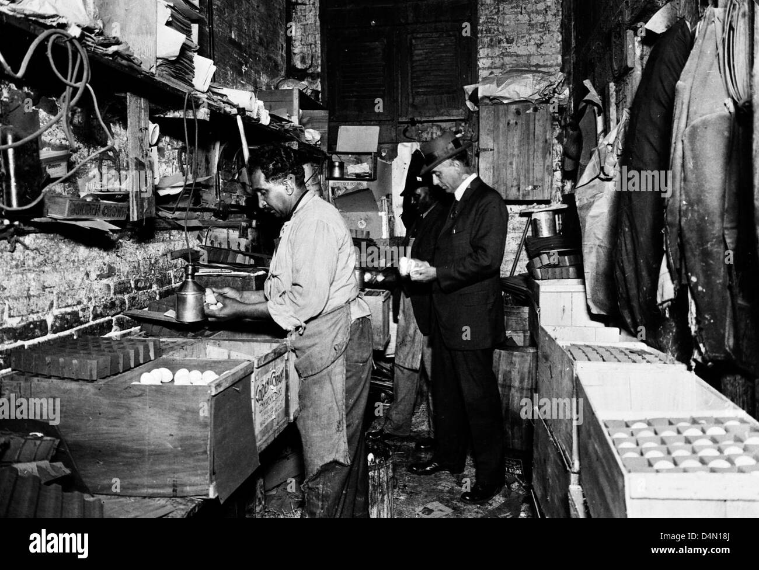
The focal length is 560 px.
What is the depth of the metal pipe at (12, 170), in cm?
206.2
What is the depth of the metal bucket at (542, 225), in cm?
517.6
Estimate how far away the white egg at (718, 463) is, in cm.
143.1
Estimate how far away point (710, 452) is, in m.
1.52
